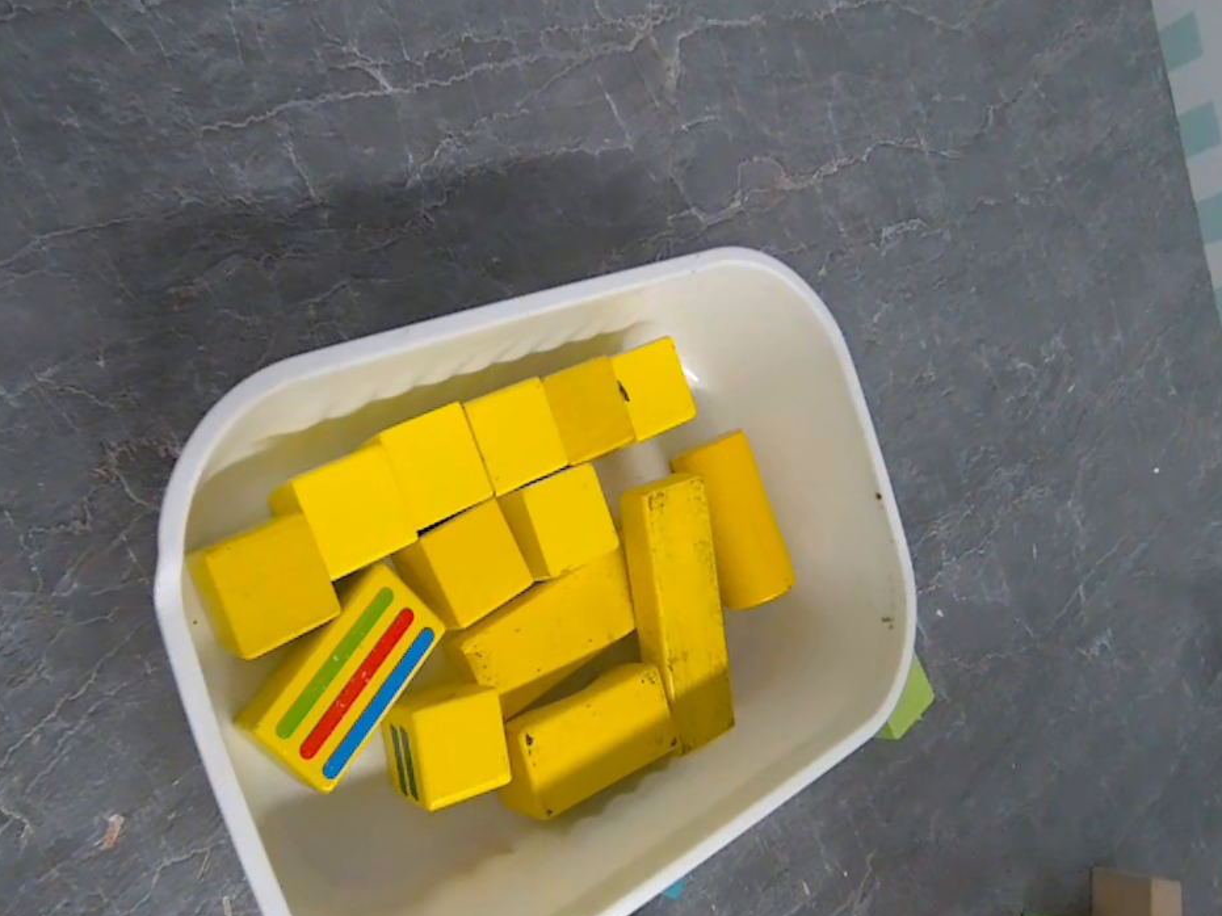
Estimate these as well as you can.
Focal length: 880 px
To fit around the white bin, the fingers should spread 16.2 centimeters.
The camera is separated from the small yellow block near <265, 595> by 24.0 centimeters.
Judging by eye, the white bin is 26.6 centimeters from the camera.
